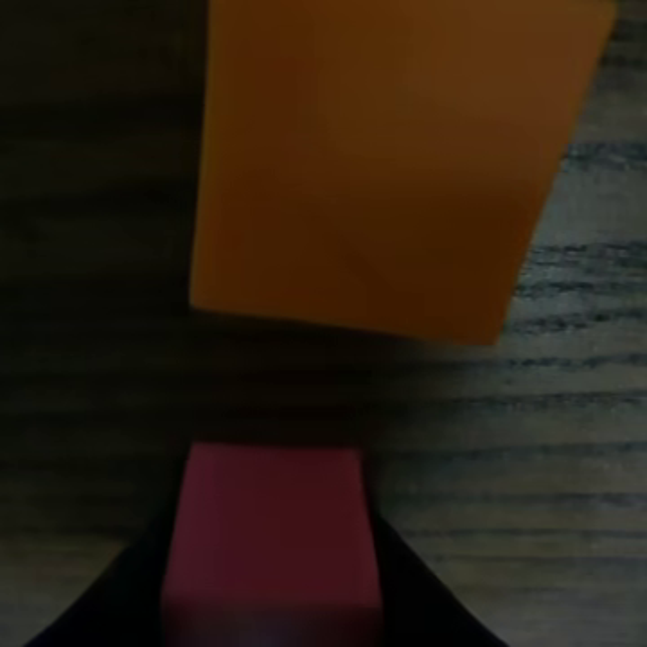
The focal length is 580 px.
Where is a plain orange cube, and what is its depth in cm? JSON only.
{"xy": [394, 105], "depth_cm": 3.9}
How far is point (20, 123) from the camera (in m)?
0.067
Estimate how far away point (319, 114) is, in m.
0.040
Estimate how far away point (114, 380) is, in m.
0.084
